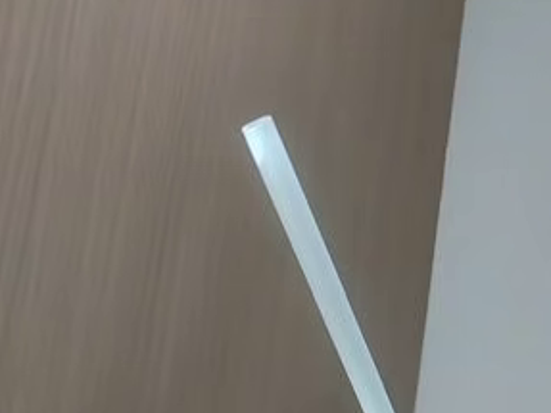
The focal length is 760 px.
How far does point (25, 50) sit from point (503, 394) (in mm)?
622

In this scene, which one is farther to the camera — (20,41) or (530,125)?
(530,125)

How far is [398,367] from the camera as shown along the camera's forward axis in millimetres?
830

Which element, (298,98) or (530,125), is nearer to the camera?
(298,98)

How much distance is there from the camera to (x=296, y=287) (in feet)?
2.139

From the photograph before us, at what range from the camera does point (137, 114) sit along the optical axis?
1.629 ft

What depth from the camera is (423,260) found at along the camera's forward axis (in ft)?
2.873

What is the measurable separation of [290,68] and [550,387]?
0.449 m

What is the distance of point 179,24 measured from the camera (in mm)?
528

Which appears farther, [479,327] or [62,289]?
[479,327]

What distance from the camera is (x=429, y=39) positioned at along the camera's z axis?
2.852 ft

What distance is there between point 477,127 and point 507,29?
0.122m

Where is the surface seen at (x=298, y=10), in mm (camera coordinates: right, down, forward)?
(21, -160, 647)

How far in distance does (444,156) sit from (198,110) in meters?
0.449

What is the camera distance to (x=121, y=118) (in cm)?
48.6

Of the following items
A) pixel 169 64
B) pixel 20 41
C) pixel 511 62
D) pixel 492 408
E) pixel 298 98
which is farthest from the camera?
pixel 511 62

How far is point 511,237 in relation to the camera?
84.8cm

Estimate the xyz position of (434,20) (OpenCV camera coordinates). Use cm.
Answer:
(18.4, -21.2, 87.7)

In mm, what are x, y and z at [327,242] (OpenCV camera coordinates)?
(49, 34, 694)

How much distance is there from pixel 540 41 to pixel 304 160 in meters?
0.392

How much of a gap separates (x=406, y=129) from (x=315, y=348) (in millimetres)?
276

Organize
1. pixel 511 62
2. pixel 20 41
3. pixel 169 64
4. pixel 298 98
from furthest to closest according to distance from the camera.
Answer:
pixel 511 62 → pixel 298 98 → pixel 169 64 → pixel 20 41

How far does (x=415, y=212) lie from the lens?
850 mm
